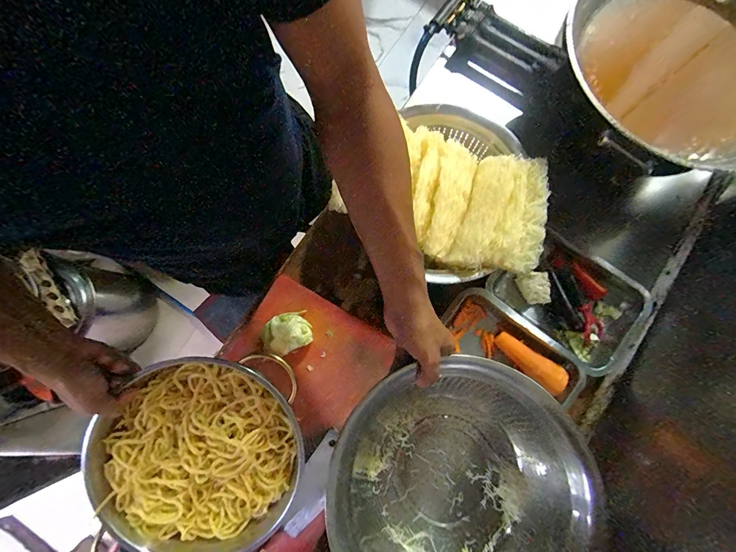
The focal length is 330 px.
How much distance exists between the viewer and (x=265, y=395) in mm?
521

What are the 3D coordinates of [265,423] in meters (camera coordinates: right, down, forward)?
(-0.157, 0.225, 0.506)

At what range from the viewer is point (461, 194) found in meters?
0.581

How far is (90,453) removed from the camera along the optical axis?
0.464 metres

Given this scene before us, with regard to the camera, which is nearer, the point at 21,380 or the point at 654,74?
the point at 654,74

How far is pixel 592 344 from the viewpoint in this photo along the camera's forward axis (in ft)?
2.027

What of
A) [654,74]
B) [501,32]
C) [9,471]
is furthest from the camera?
[9,471]

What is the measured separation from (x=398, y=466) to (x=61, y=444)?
1.931 metres

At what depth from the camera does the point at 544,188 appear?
0.548 m

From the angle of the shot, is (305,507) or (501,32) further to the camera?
(501,32)

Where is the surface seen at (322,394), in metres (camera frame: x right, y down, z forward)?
(-0.081, 0.211, 0.593)

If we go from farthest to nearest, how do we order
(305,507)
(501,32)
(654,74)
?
(654,74)
(501,32)
(305,507)

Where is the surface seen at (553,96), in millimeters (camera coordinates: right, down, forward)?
(392, -378, 700)

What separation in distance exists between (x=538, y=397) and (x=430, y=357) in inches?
6.39

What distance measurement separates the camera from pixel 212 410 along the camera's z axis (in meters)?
0.493

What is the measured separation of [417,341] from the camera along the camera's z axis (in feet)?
1.304

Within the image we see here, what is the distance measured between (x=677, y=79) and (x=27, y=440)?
2.725 meters

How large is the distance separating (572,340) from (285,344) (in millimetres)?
527

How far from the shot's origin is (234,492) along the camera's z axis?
494 mm

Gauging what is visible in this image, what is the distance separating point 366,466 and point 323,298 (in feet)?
0.938

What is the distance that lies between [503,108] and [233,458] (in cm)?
85.3

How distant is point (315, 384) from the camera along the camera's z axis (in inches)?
23.61

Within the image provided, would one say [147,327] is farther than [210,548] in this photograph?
Yes
